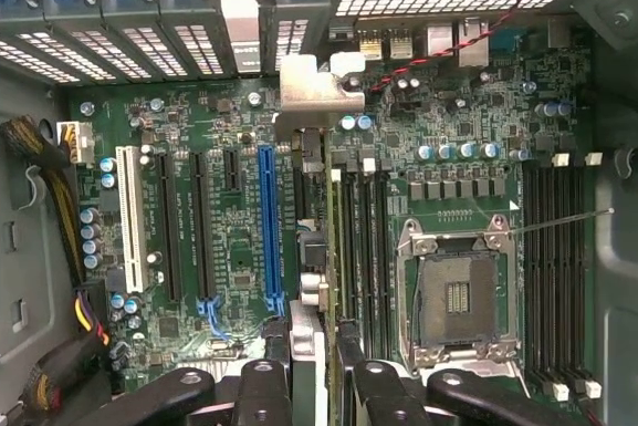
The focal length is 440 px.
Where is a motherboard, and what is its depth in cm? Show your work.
Location: (216, 222)
Endpoints: (81, 233), (571, 214)
Span in pixels = √((571 - 81)² + (233 - 214)²) = 490 px
Real span ≈ 30.1 cm
Distance = focal length × real span / span in pixels = 440 × 30.1 / 490 = 27.0 cm
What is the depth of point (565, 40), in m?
0.243
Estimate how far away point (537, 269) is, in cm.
27.2
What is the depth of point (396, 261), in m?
0.270
